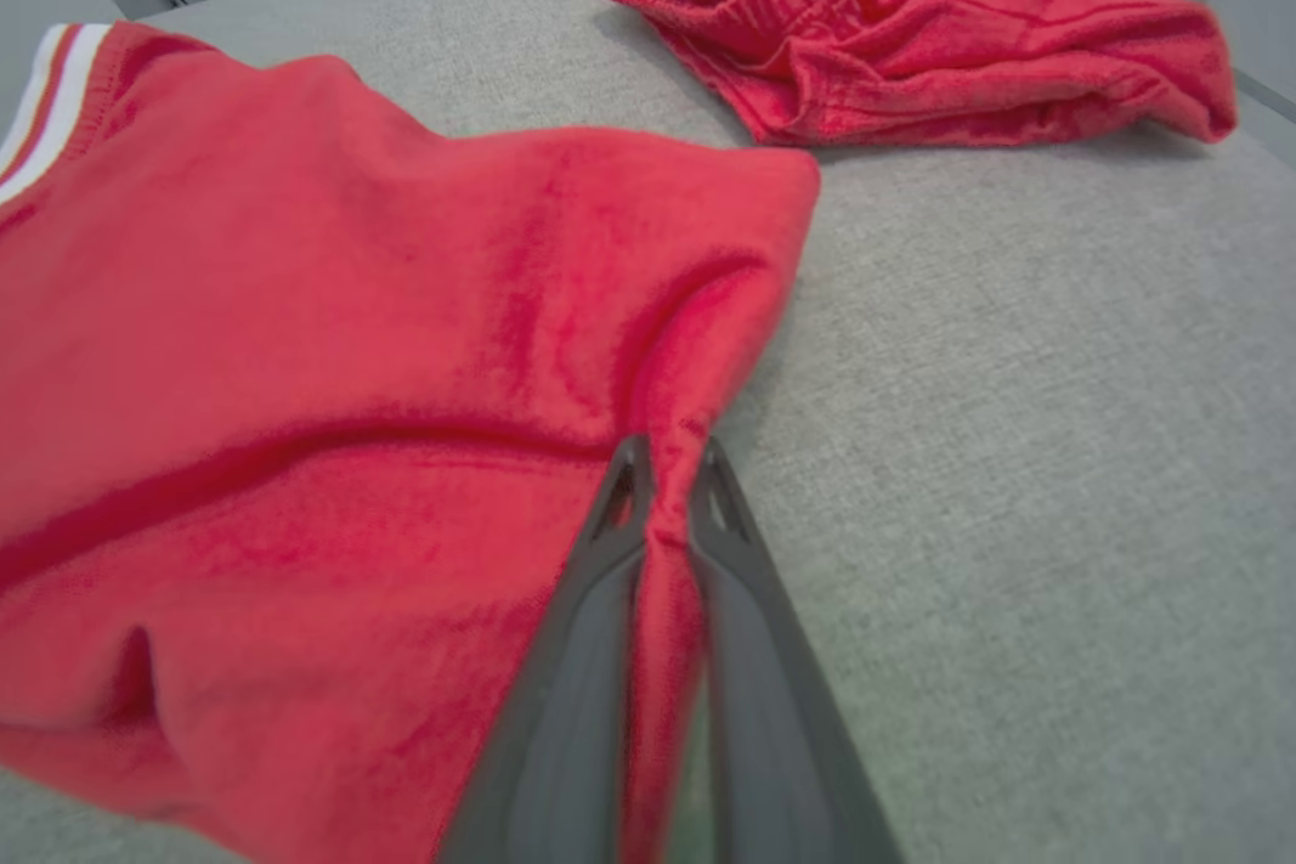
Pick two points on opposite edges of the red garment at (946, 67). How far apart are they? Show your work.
Actual size: about 15.1 cm
Edges: (688, 67), (1228, 67)
Size in the image = 1228 - 688 = 540 px
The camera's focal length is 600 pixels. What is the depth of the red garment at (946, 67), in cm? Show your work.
Depth = focal length * actual size / size in the image = 600 * 15.1 / 540 = 16.8 cm
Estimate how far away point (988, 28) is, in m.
0.154
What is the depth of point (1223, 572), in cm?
10.5
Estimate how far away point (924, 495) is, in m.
0.116
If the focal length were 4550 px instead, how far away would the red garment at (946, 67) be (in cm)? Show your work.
Depth = focal length * actual size / size in the image = 4550 * 15.1 / 540 = 127.2 cm
